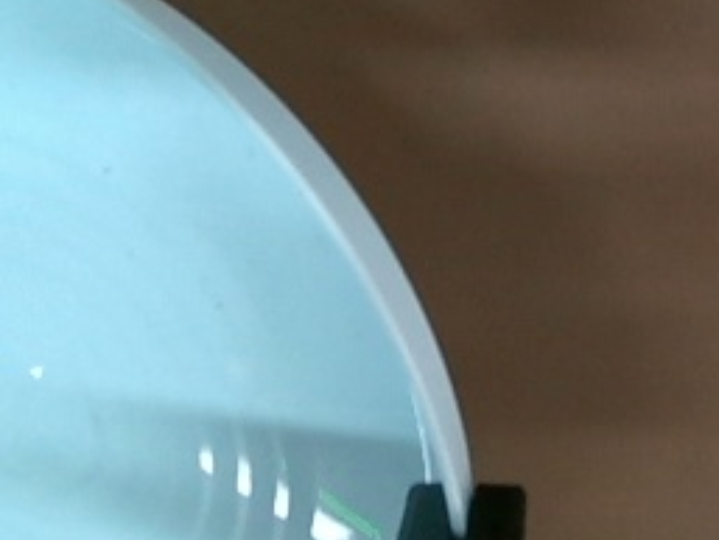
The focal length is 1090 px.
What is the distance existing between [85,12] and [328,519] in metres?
0.09

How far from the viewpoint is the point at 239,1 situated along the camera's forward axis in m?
0.21

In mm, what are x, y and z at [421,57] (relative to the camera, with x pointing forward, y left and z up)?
(211, -12, 42)

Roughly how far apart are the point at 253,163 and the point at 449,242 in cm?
6.7

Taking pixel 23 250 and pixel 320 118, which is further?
pixel 320 118

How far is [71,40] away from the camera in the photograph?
0.17m

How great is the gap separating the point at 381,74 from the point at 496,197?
34 millimetres

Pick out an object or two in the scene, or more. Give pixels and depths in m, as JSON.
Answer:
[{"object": "plate", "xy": [9, 328], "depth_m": 0.206}]

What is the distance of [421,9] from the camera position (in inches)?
8.15

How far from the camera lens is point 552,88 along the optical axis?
20.9 centimetres

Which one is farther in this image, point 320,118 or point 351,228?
point 320,118

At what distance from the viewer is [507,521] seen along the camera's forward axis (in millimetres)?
149

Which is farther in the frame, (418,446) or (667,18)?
(667,18)

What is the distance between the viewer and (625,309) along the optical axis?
226 millimetres

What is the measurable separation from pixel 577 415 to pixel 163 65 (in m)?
0.12

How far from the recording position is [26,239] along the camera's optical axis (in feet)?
0.64

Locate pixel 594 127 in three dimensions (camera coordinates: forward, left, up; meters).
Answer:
(0.211, -0.047, 0.028)

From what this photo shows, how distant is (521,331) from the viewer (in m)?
0.23
